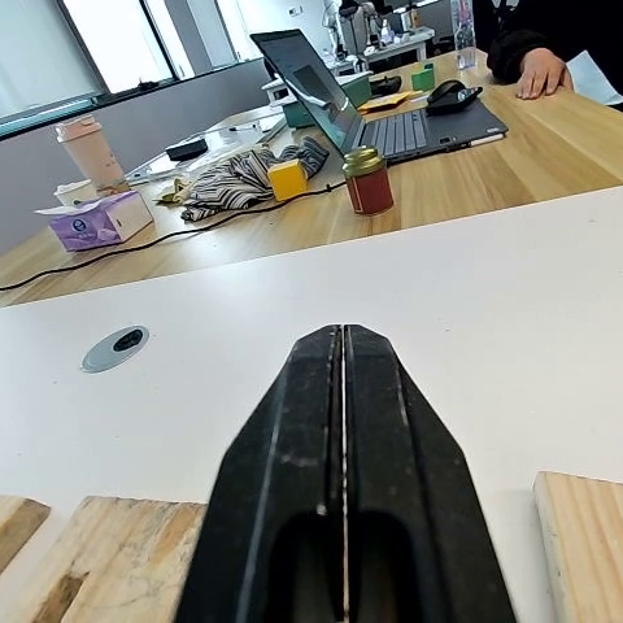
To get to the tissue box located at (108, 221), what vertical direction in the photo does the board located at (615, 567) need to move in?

Up.

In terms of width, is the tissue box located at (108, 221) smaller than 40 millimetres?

No.

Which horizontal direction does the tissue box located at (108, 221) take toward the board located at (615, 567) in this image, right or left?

Right.

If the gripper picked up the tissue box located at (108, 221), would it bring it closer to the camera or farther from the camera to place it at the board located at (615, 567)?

Closer.

